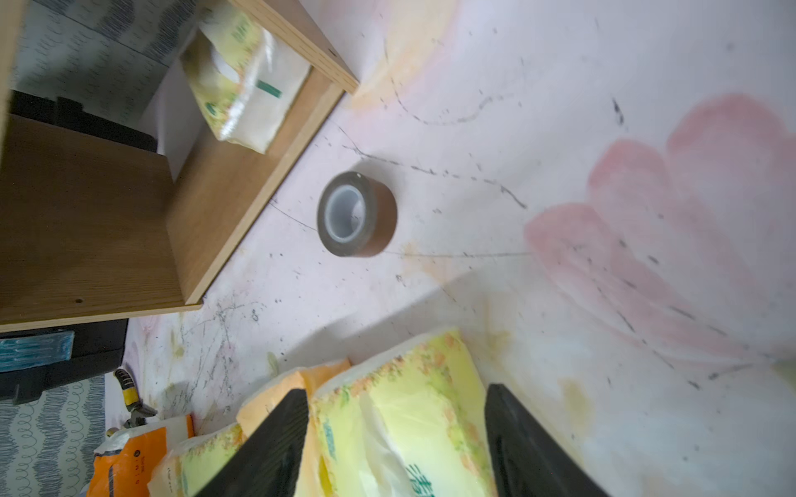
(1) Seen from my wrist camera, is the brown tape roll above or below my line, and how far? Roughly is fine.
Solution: Up 2 centimetres.
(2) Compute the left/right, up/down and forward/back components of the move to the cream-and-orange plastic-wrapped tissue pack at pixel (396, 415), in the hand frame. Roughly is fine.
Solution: Right 0 centimetres / down 4 centimetres / forward 2 centimetres.
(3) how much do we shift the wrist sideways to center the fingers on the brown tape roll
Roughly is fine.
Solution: Left 3 centimetres.
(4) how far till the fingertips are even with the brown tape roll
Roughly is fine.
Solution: Approximately 12 centimetres.
